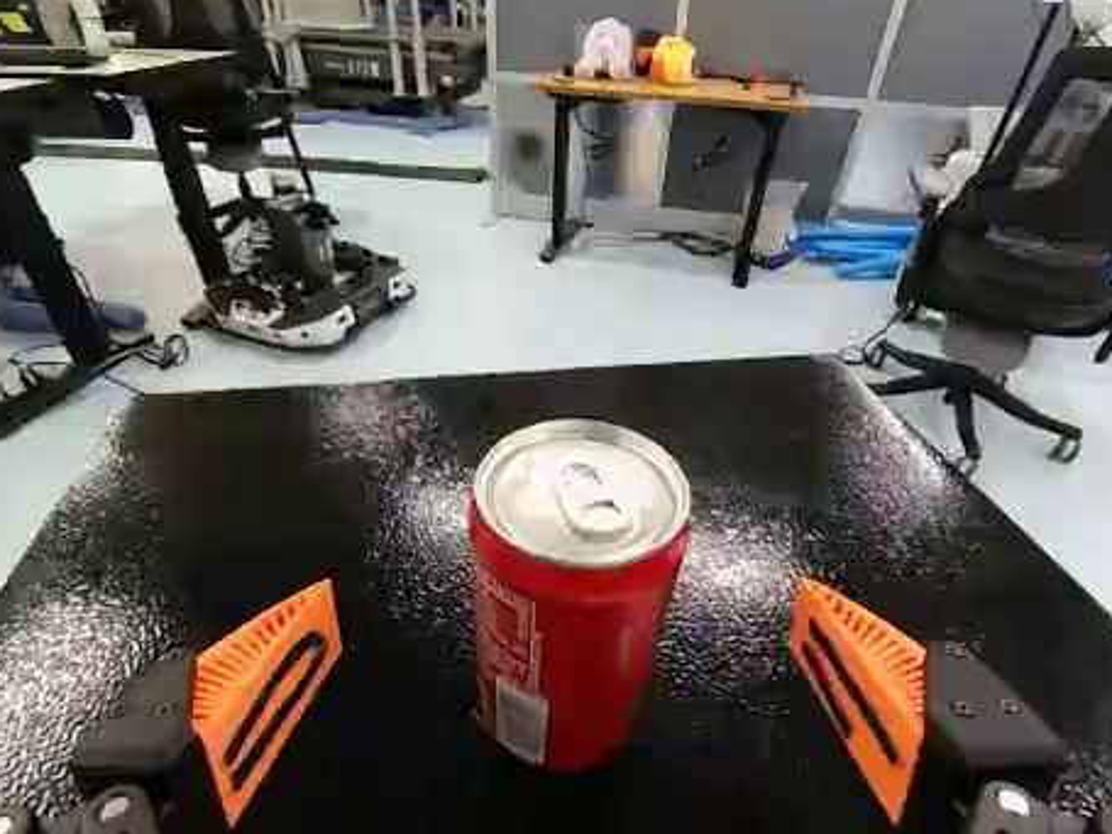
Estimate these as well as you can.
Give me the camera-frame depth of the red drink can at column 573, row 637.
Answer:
14.6 cm
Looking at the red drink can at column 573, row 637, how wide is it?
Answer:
5.1 cm
